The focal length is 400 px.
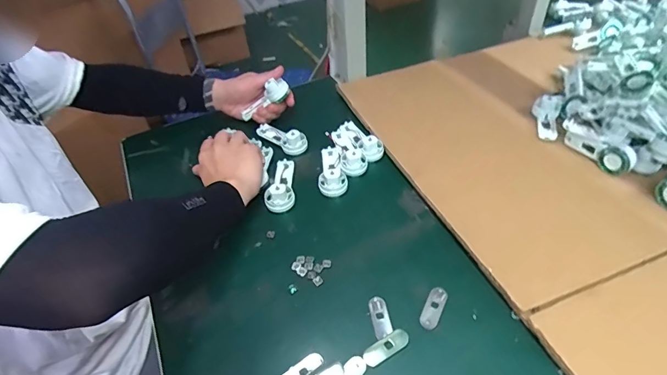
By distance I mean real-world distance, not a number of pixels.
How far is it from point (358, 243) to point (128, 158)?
1.395ft

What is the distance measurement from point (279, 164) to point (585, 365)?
0.44 meters

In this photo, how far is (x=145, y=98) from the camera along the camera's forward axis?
73.7cm

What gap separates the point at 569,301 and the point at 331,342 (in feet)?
0.80

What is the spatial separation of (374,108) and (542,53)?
392 mm

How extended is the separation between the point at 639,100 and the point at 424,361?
0.47 meters

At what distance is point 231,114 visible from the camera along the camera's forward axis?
71.0cm

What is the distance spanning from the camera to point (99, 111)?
707 mm

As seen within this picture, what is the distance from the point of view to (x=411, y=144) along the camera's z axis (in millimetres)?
620

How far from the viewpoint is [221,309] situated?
17.61 inches

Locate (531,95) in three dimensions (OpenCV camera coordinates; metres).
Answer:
(0.338, -0.156, 0.688)

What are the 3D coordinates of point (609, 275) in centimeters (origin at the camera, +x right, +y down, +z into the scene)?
(29.3, 9.3, 42.9)

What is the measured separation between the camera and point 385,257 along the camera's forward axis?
48.2 centimetres

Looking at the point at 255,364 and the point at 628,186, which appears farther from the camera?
the point at 628,186

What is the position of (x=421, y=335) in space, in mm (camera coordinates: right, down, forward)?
(89, 150, 412)

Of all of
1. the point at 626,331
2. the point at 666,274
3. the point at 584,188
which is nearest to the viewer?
the point at 626,331

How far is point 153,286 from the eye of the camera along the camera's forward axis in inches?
13.99

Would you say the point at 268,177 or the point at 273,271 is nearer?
the point at 273,271

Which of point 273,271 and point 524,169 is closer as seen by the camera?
point 273,271

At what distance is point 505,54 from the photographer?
79.8cm

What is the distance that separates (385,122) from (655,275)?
39.8 cm

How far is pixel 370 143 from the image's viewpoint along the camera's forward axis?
0.60 m

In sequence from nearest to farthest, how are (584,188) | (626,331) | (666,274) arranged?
(626,331) < (666,274) < (584,188)
